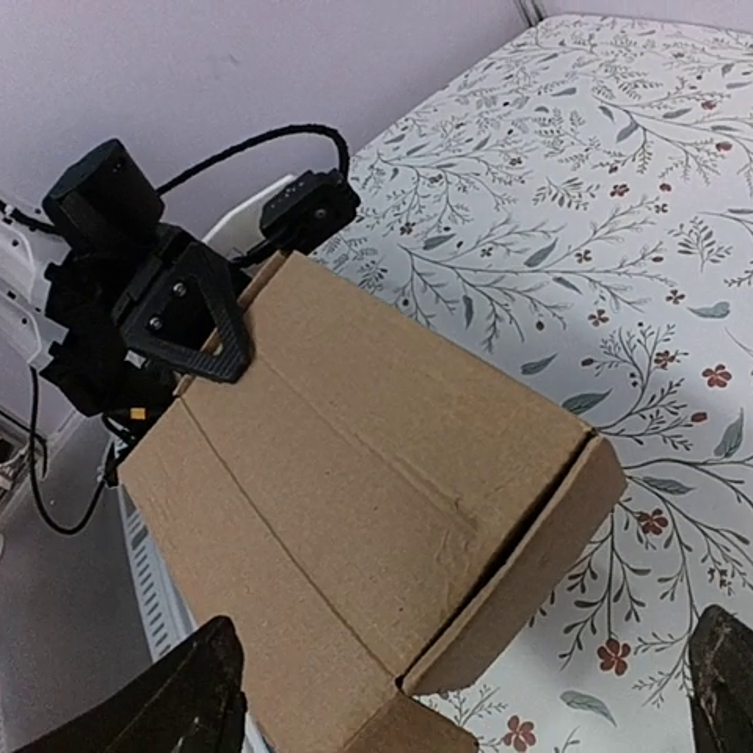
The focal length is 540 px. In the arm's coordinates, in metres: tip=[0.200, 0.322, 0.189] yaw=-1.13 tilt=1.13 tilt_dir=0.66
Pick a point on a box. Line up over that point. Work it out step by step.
Box: pixel (374, 501)
Spot straight below the gripper: (626, 681)
Gap right in the image ≈ -0.045 m
Gap up in the image ≈ 0.053 m
Image right, in the arm's axes = (cos(yaw), sin(yaw)) = (cos(-1.13), sin(-1.13)) = (0.427, -0.904)
Image up, in the arm's axes = (-sin(yaw), cos(yaw)) = (0.904, 0.427)
Move = gap right · image right + gap up · image up = -0.045 · (0.427, -0.904) + 0.053 · (0.904, 0.427) = (0.029, 0.063) m
Goal = tip + move = (0.200, 0.322) + (0.029, 0.063) = (0.229, 0.385) m
Distance to move = √(0.029² + 0.063²) = 0.069 m
Lined up before moving (within 0.02 m)? 0.069 ≥ 0.02, so no
